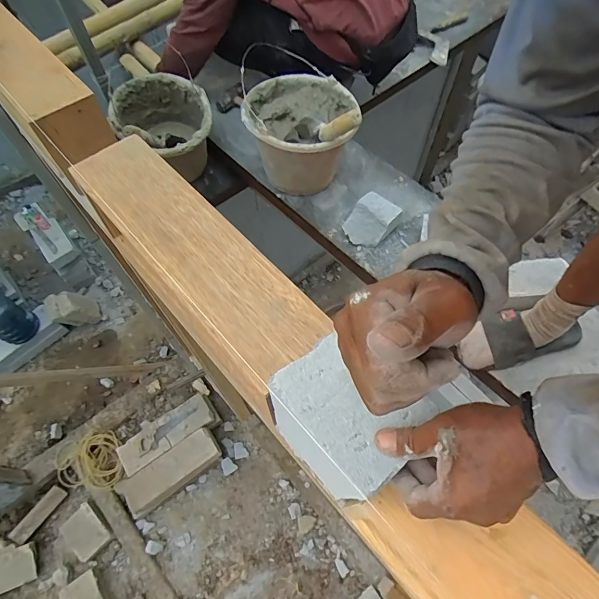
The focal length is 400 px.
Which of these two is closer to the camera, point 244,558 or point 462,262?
point 462,262

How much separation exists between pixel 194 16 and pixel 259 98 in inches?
11.38

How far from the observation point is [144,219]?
503 mm

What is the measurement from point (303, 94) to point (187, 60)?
0.326 meters

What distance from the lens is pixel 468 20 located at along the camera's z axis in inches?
61.88

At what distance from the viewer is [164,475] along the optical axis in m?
2.387

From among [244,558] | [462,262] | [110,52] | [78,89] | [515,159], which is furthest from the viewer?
[244,558]

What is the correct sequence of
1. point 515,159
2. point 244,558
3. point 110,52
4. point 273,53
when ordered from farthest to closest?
1. point 244,558
2. point 110,52
3. point 273,53
4. point 515,159

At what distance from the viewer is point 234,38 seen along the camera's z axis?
3.441ft

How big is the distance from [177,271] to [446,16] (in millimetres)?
1750

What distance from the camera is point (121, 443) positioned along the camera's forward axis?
101.75 inches

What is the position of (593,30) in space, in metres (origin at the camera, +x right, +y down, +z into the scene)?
(0.177, -0.162, 0.239)

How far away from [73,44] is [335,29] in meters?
0.985

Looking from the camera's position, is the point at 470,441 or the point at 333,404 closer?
the point at 470,441

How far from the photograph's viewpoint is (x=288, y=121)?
1.022 metres

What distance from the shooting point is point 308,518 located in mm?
2463

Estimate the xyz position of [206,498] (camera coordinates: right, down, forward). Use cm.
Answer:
(-58.7, 124.8, 248.5)

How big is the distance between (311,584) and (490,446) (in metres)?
2.547

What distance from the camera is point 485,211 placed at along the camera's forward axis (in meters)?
0.274

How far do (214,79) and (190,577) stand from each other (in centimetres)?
258.1

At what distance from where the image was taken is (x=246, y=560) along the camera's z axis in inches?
92.46

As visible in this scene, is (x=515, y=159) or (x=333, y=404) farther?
(x=333, y=404)

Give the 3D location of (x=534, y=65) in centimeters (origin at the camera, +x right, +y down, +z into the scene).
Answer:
(16.4, -16.3, 27.6)
